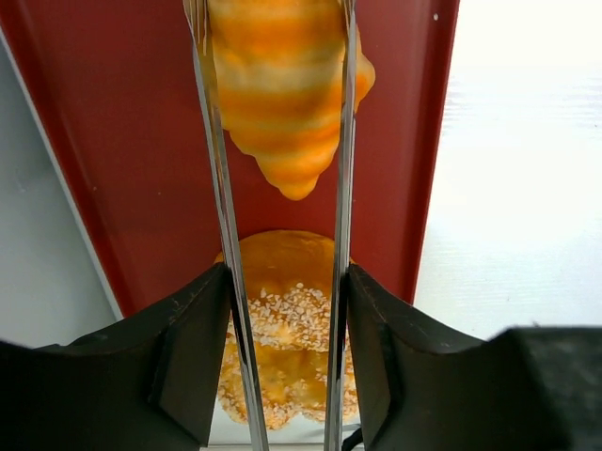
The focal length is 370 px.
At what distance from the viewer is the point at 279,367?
235 mm

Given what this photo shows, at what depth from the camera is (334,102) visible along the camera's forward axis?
0.535 ft

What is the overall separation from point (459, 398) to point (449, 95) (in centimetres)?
19.5

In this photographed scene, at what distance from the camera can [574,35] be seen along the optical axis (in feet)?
0.627

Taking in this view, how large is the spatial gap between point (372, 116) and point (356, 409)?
174 mm

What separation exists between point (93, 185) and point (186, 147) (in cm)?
6.9

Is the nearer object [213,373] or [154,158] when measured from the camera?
[213,373]

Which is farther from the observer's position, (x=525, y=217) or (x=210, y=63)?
(x=525, y=217)

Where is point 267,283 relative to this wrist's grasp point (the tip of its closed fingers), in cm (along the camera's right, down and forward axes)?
(-1.4, 1.3, 5.5)

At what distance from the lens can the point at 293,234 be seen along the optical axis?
0.248 metres

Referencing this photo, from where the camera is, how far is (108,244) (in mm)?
257

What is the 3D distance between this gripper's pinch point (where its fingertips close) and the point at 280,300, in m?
0.053

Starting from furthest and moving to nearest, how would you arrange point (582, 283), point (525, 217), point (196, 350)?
point (582, 283)
point (525, 217)
point (196, 350)

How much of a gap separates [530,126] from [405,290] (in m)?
0.137

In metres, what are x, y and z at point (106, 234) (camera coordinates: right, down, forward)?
(-0.137, 0.006, 0.253)

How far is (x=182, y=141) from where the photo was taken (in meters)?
0.219

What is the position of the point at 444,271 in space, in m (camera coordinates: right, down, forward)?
(0.104, 0.034, 0.274)

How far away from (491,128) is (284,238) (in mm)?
143

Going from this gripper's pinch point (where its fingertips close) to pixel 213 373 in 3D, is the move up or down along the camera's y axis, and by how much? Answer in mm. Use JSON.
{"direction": "down", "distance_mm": 31}

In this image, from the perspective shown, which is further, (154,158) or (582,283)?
(582,283)

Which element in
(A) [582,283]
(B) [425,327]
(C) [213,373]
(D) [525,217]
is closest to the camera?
(B) [425,327]

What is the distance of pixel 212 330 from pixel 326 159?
0.106 metres

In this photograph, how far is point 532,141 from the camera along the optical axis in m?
0.221

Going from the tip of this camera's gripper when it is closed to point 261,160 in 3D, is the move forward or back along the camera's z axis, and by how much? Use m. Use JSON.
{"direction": "forward", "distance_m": 0.034}

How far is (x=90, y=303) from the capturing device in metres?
0.312

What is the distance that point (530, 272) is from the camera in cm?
27.5

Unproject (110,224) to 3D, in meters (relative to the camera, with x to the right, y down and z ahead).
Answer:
(-0.132, -0.001, 0.249)
